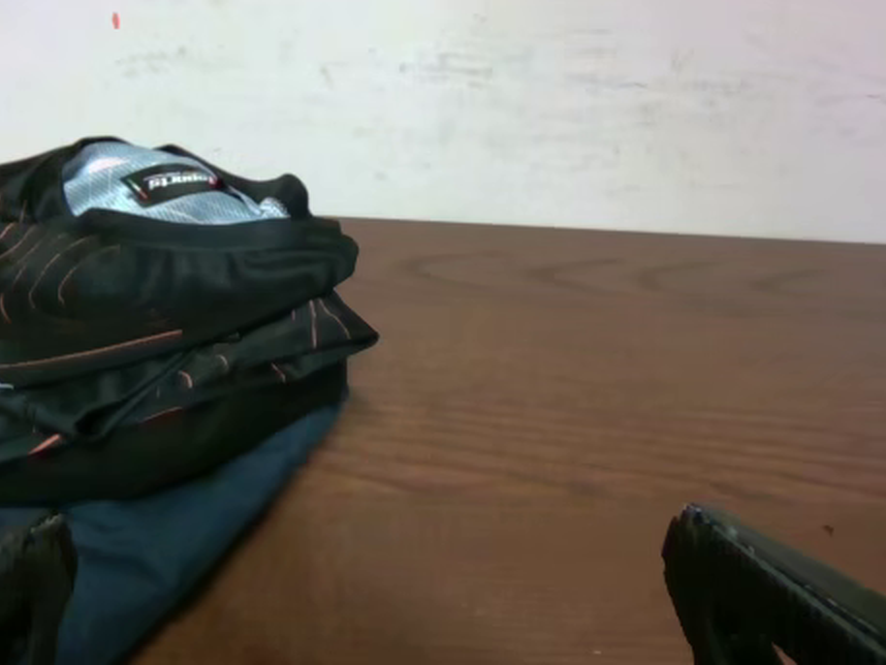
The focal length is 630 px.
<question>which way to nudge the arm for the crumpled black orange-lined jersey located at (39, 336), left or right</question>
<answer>Left</answer>
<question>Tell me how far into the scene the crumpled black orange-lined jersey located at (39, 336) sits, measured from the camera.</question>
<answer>Approximately 23.0 cm</answer>
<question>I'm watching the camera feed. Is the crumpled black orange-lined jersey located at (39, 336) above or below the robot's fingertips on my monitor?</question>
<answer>Above</answer>
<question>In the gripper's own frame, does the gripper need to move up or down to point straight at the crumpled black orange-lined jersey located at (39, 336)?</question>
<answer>Down</answer>
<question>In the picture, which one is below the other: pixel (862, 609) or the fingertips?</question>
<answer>Pixel (862, 609)</answer>
